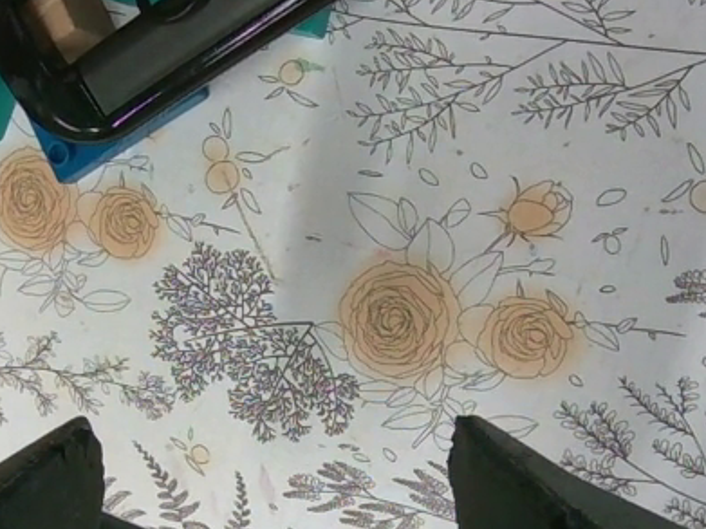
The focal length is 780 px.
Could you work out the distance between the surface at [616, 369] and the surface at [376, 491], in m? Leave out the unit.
0.089
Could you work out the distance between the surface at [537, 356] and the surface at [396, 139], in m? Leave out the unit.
0.082
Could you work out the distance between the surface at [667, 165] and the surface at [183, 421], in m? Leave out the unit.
0.183
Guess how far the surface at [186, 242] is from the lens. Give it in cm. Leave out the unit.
27.8
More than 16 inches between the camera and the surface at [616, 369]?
no
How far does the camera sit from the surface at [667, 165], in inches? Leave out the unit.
9.4
